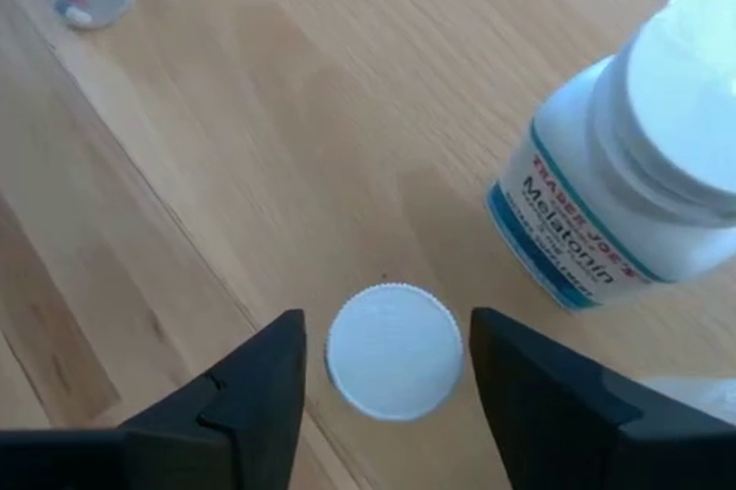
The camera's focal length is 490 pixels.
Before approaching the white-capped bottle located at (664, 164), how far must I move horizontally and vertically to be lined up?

Go 0.041 m right and 0.041 m up.

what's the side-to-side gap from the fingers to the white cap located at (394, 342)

It comes to 0.002 m left.

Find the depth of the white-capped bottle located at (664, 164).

I'd say 0.078 m.

